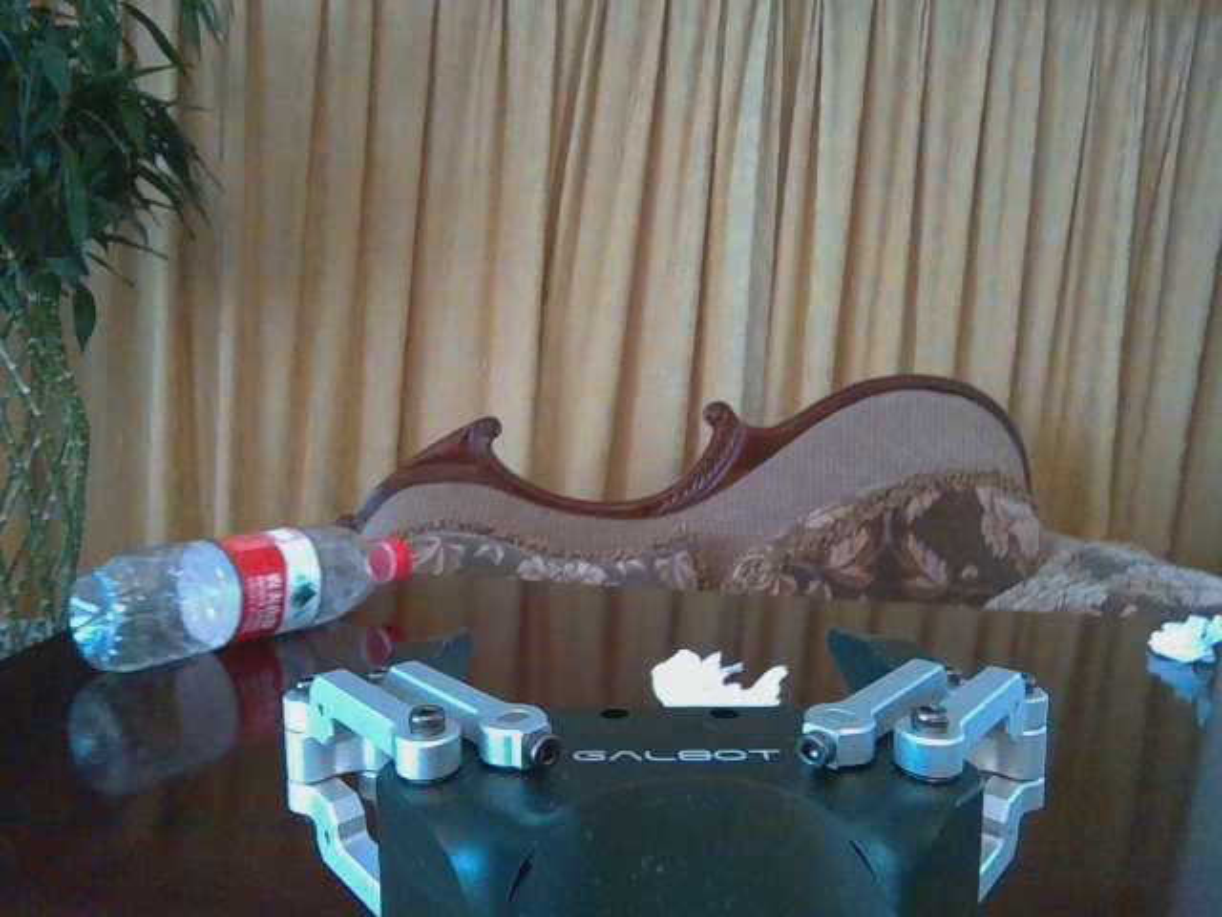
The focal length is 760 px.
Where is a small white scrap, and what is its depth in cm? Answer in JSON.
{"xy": [690, 679], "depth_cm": 38.0}
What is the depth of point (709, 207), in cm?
229.6
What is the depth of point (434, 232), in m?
2.256
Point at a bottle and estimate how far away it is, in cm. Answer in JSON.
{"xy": [155, 606], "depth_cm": 38.5}
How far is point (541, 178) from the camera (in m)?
2.222
